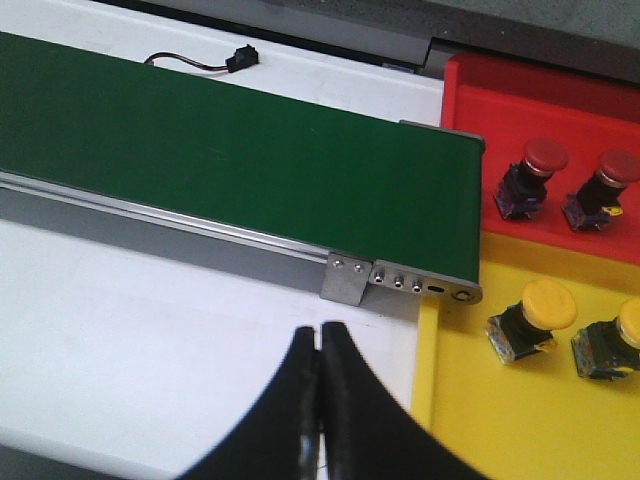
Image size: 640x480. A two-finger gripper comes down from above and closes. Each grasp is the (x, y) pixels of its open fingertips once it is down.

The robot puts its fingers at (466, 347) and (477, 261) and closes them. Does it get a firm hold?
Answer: No

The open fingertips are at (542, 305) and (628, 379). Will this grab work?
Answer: No

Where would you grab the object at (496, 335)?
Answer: [[510, 275], [565, 367]]

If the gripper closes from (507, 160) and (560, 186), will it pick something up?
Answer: Yes

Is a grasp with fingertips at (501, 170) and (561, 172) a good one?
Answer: Yes

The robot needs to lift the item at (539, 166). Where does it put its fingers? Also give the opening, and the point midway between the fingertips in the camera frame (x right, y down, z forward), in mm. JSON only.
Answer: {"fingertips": [[502, 172], [563, 176]], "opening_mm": 56, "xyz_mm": [194, -48, 444]}

